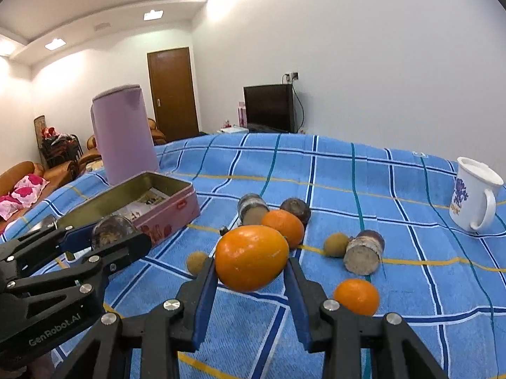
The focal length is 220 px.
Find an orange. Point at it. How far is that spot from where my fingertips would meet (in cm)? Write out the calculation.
Where the fingertips would meet: pixel (250, 267), depth ≈ 12.9 cm
Orange: pixel (251, 255), depth ≈ 10.2 cm
Forward = object depth - fingertip depth = 10.2 - 12.9 = -2.7 cm
Right of the fingertips ≈ 0.0 cm
Down from the fingertips ≈ -1.4 cm
Distance = √(forward² + right² + down²) = √((-2.7)² + 0.0² + (-1.4)²) = 3.0 cm
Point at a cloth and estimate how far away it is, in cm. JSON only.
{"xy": [251, 371], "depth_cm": 12.0}
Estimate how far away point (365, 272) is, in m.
0.184
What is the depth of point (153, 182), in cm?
37.2
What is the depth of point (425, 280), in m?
0.160
